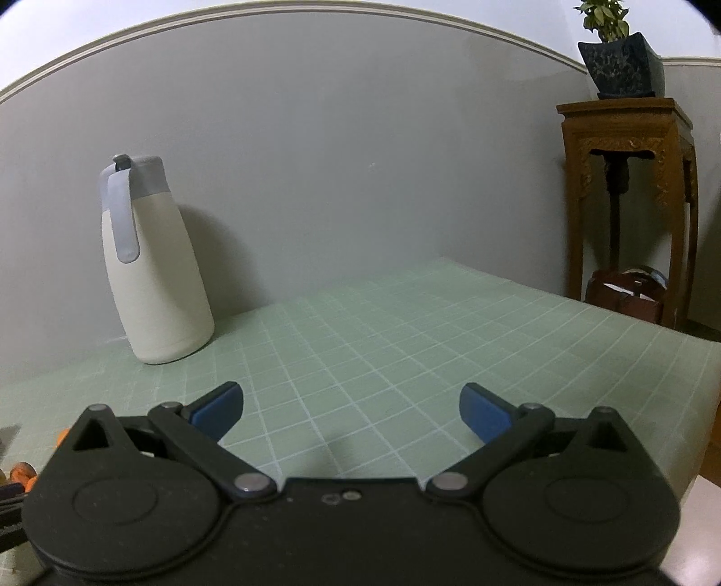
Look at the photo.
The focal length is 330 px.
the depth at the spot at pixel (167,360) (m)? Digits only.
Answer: 0.379
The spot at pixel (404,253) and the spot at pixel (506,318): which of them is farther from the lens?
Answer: spot at pixel (404,253)
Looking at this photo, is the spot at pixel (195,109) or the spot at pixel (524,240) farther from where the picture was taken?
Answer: spot at pixel (524,240)
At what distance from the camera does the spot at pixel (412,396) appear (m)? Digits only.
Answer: 0.258
